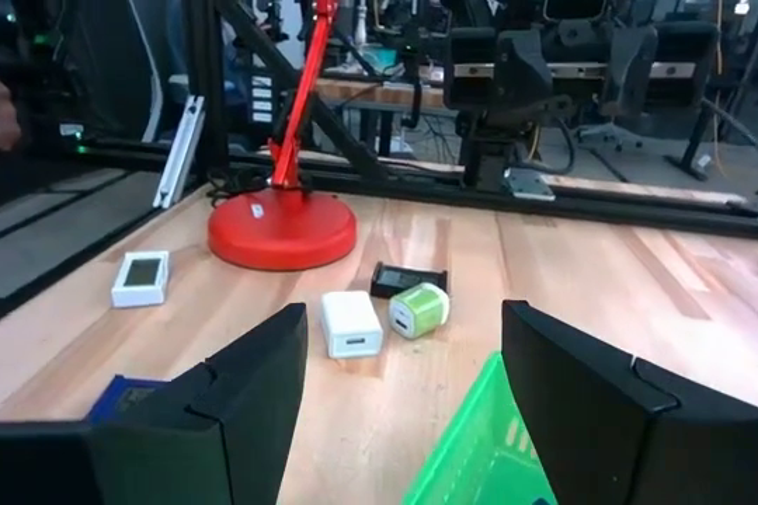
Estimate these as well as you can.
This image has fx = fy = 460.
My hand camera: how far up or down to the white plug charger near x=353, y=330 from my aim? Reply in plain English. Answer: 0.102 metres down in the wrist view.
I need to center on the white plug charger near x=353, y=330. Shift left or right? Reply in plain English. Answer: Left.
The white plug charger near x=353, y=330: still ahead of the fingertips after they advance 0.4 metres in the direction they face? Answer: No.
